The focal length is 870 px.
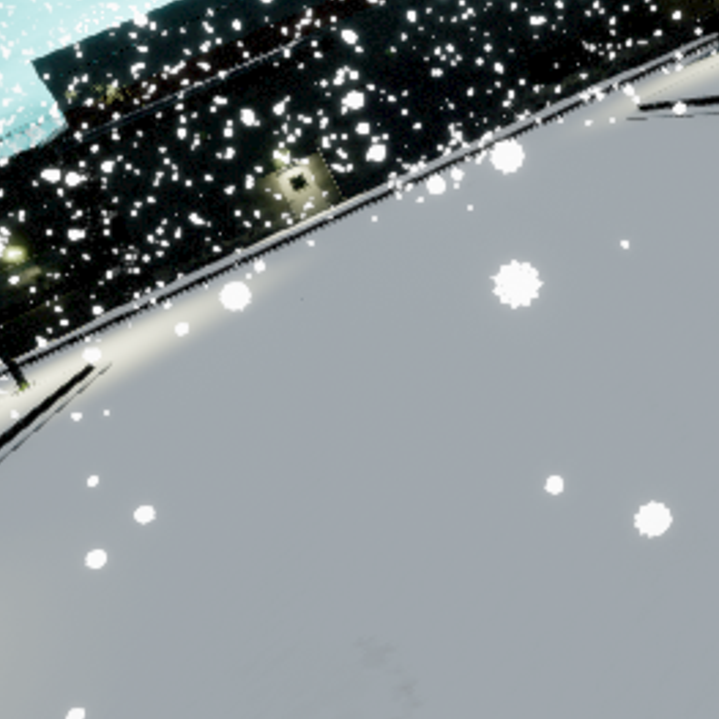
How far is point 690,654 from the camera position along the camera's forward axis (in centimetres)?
354

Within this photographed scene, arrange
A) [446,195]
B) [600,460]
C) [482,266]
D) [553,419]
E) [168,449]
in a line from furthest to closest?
[446,195]
[482,266]
[168,449]
[553,419]
[600,460]

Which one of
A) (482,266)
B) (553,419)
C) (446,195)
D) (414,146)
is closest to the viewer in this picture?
(553,419)

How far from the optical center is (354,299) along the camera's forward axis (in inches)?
622

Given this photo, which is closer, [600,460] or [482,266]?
[600,460]

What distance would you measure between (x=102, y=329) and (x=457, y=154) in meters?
15.2

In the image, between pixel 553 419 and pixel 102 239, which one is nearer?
pixel 553 419

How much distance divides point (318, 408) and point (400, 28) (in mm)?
33329

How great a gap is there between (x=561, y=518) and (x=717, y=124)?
12.2 metres

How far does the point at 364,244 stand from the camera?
22997mm

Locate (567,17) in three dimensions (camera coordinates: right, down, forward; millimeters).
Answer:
(9767, -16314, 38984)

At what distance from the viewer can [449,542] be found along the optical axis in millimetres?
5578

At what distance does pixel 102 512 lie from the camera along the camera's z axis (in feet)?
34.7

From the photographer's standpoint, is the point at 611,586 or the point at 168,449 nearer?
the point at 611,586

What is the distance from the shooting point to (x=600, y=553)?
4531 mm

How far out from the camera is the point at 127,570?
8370mm

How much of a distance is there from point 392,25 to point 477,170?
14720 millimetres

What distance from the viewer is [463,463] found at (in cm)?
658

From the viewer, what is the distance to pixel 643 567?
13.9 feet

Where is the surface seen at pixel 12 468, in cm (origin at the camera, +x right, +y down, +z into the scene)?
(-534, 159, 1620)

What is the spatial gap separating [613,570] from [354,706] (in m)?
1.40

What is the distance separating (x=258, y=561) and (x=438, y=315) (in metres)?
5.22

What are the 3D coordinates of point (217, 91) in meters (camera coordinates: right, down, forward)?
(-5.90, -11.78, 39.04)
